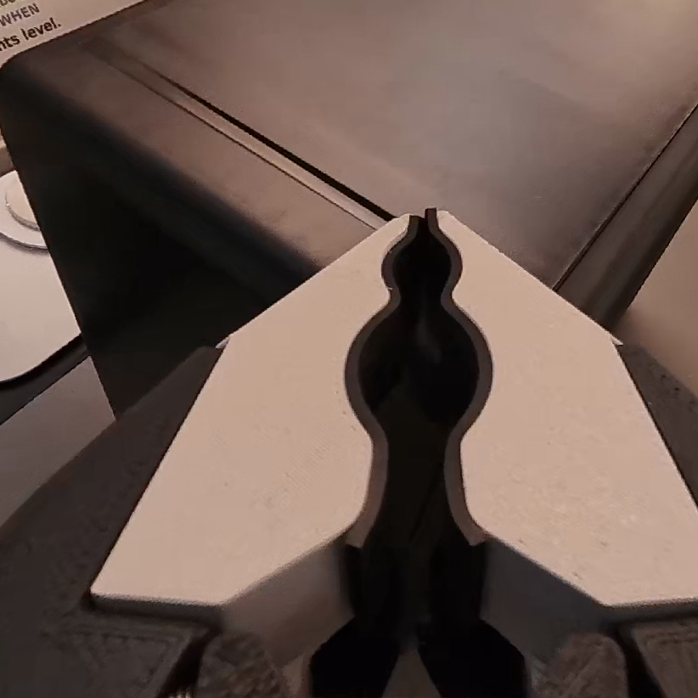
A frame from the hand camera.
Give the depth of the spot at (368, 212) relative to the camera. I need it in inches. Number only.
6.1
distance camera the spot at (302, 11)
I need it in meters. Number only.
0.199
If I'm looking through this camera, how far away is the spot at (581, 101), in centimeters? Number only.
18.4
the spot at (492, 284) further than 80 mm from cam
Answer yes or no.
yes
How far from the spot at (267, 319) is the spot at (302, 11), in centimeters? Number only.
13.7
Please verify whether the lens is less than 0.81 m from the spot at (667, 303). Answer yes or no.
yes
